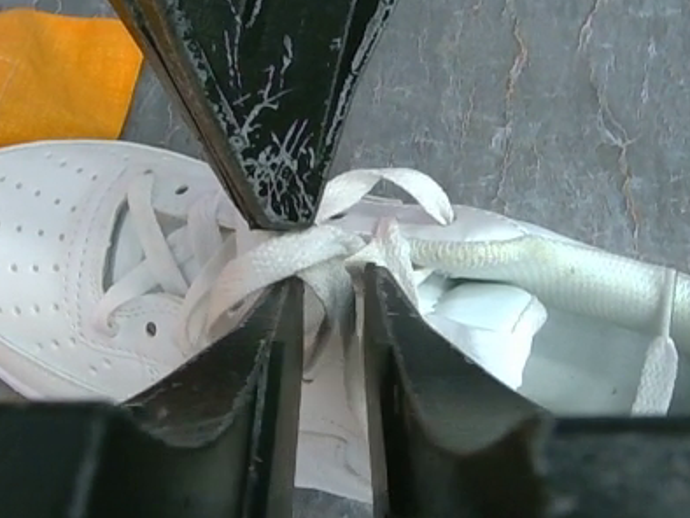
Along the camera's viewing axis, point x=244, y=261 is 132 mm out.
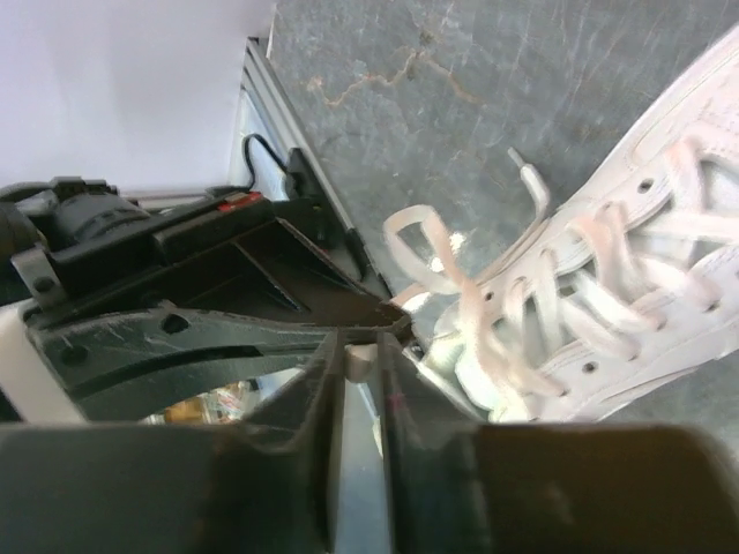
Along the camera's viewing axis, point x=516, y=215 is 283 mm out.
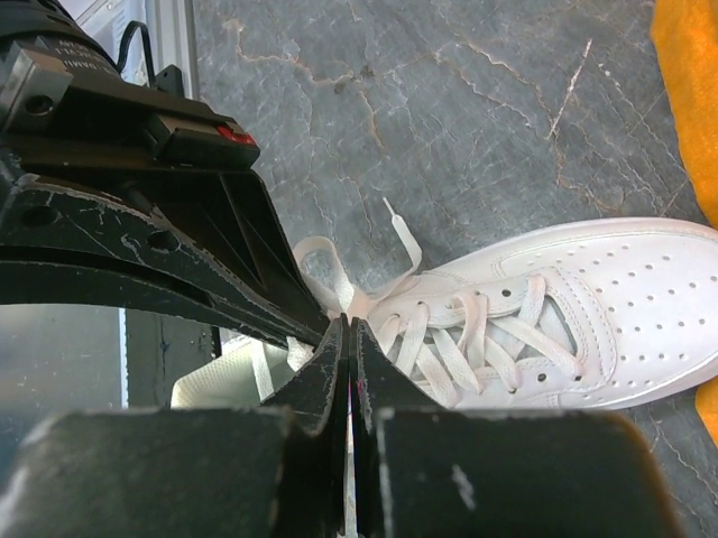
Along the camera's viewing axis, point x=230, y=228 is 170 mm out.
